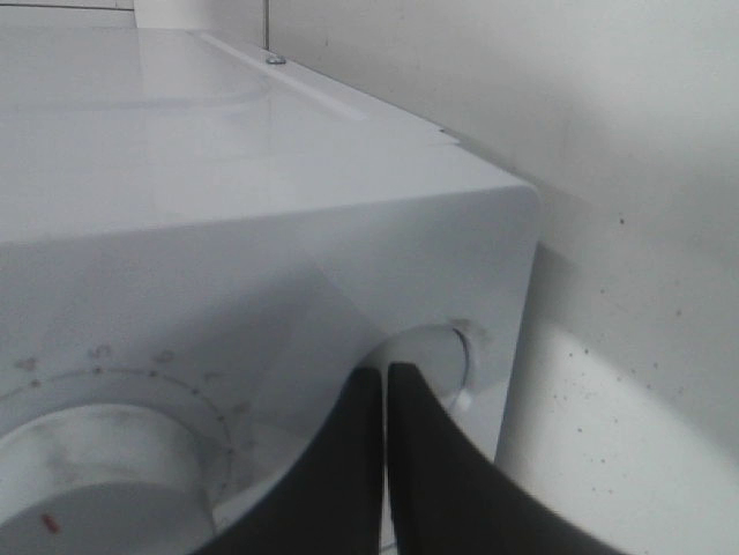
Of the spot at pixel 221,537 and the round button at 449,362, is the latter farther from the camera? Yes.
